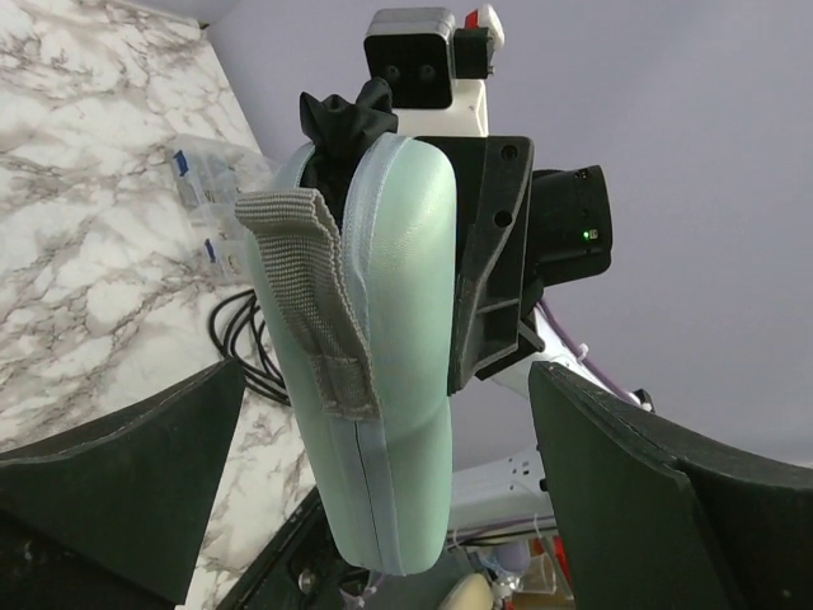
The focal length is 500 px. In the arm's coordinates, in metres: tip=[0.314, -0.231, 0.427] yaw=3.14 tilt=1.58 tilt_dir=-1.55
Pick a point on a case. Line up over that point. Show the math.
Case: pixel (388, 331)
Going straight down, the gripper lands at: (388, 373)
Gap right in the picture: about -0.019 m
Gap up in the picture: about -0.002 m
Picture right, in the arm's axes = (cos(yaw), sin(yaw)) = (cos(3.14), sin(3.14)) = (-1.000, 0.002)
Picture up, in the arm's axes = (-sin(yaw), cos(yaw)) = (-0.002, -1.000)
Move = gap right * picture right + gap up * picture up = -0.019 * (-1.000, 0.002) + (-0.002) * (-0.002, -1.000) = (0.019, 0.002) m
Goal = tip + move = (0.314, -0.231) + (0.019, 0.002) = (0.333, -0.229) m
Distance to move = sqrt(0.019^2 + 0.002^2) = 0.019 m
Lined up to begin with (within 0.02 m)? 0.019 < 0.02, so yes
